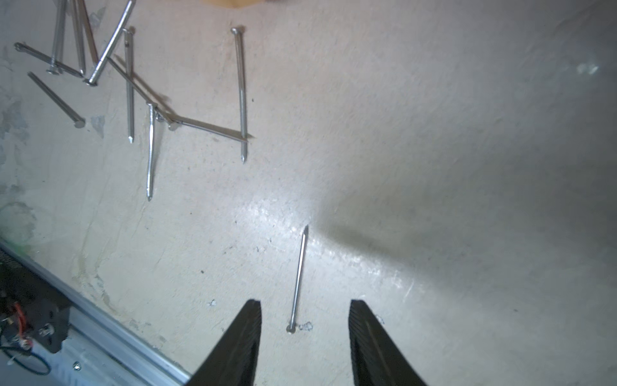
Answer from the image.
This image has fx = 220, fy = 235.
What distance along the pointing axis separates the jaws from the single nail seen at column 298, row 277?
I'd say 0.049 m.

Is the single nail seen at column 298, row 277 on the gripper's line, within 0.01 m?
No

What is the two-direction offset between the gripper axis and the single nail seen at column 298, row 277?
Go 0.005 m left and 0.032 m down.

